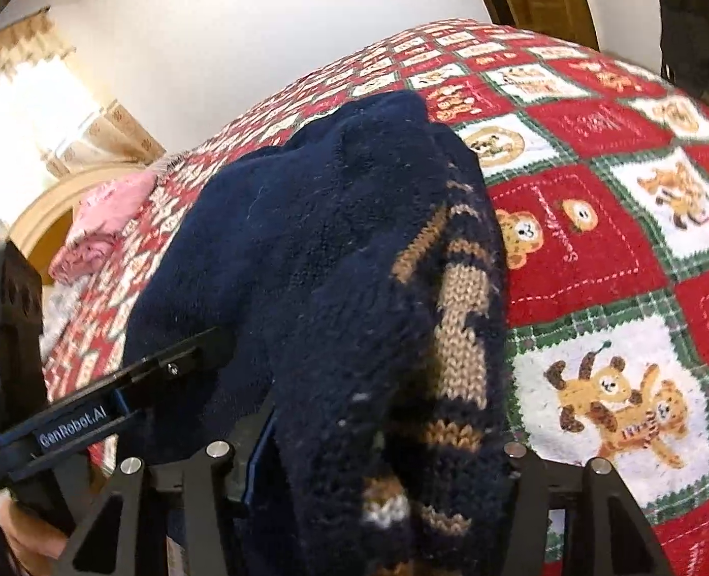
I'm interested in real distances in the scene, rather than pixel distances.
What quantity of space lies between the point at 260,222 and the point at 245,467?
0.115 meters

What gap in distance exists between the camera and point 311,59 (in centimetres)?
162.6

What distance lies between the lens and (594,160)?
0.449 ft

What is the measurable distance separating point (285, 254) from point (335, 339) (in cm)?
6.0

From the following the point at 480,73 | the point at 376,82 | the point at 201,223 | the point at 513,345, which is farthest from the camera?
the point at 376,82

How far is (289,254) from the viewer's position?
123 millimetres

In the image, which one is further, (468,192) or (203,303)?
(203,303)

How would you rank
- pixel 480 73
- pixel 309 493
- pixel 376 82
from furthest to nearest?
pixel 376 82 > pixel 480 73 > pixel 309 493

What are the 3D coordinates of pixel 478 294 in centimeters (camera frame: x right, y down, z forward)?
(3.5, 0.2, 8.3)

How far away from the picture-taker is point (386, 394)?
0.067 metres

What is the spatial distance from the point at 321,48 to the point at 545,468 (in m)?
2.232

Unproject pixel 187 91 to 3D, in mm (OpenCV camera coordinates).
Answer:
(-1135, -1351, 1587)

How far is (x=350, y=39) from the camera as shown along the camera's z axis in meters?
1.560

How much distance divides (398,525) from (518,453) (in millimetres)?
39

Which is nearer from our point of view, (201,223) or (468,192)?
(468,192)

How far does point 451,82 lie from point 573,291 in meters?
0.324

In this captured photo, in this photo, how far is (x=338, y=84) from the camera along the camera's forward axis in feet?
1.954

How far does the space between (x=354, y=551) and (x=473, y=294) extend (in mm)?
73

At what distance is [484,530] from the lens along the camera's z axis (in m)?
0.050

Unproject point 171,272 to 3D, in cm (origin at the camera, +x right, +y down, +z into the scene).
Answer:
(-11.2, -1.1, 16.9)

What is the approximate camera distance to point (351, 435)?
0.208 feet

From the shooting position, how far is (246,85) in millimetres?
1673

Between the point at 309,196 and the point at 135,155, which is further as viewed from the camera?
the point at 135,155
